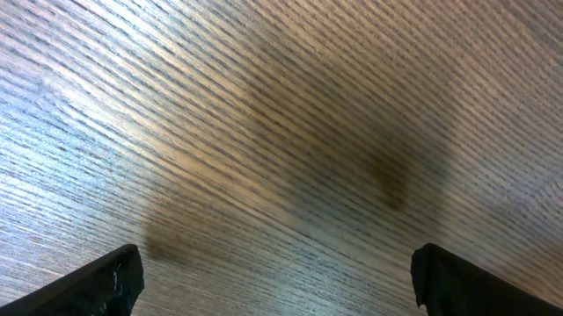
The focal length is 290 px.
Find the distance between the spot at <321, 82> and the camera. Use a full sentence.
Measured from the camera, the spot at <321, 82> is 8.8 centimetres away.
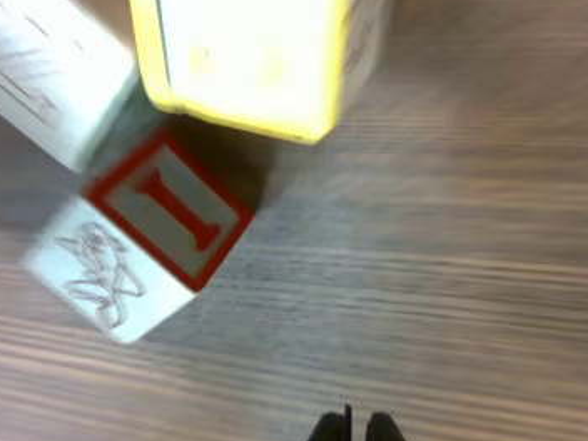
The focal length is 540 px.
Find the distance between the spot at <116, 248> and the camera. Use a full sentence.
Measured from the camera, the spot at <116, 248> is 10.9 centimetres away.
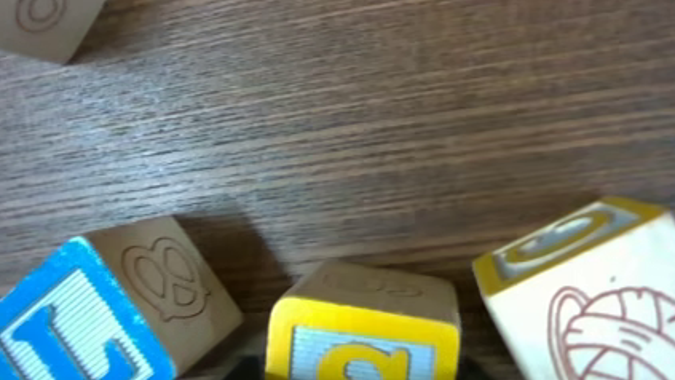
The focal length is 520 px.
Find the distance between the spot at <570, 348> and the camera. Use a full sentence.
Measured from the camera, the spot at <570, 348> is 7.3 centimetres away.
